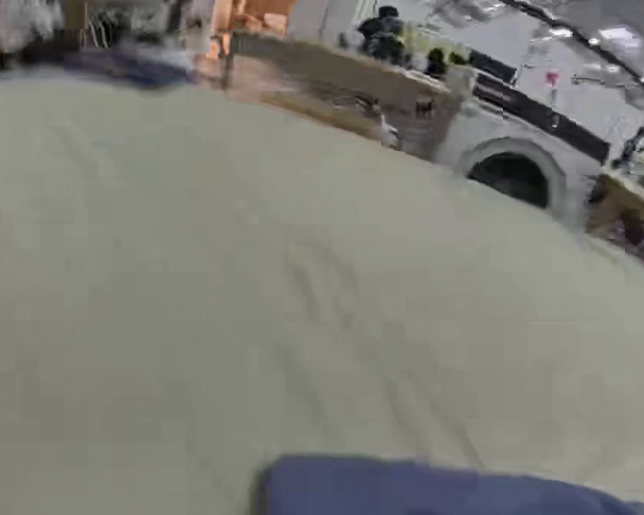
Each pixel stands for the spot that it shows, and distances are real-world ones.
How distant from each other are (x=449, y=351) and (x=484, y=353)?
44 millimetres

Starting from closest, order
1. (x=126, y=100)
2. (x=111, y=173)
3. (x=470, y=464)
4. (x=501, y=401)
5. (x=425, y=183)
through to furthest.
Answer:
(x=470, y=464), (x=501, y=401), (x=111, y=173), (x=126, y=100), (x=425, y=183)

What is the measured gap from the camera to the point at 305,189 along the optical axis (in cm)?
59.0

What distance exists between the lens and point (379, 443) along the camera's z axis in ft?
0.84

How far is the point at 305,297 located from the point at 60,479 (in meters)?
0.24

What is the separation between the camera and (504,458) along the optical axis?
0.912 feet

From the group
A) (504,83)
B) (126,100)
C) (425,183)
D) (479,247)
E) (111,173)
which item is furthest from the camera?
(504,83)

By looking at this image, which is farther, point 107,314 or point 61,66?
point 61,66

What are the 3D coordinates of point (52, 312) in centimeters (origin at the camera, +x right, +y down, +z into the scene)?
(-18.2, 3.1, 25.6)

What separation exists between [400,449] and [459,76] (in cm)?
154.0

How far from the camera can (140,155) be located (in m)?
0.53

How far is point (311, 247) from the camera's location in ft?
1.47

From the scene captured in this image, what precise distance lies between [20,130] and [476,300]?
632 mm

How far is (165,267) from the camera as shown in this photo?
0.34 meters

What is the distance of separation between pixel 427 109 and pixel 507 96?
312 mm

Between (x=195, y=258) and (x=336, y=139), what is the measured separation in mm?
649

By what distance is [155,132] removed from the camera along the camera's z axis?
2.004 ft

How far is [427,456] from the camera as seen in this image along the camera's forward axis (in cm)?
25.9

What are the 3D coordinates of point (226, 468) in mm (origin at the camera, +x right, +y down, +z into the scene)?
(-52, 111, 209)

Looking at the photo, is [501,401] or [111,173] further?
[111,173]

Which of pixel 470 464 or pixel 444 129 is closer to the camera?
pixel 470 464

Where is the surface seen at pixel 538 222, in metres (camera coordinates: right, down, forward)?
(0.511, -0.097, 0.952)

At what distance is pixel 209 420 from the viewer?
0.23 m
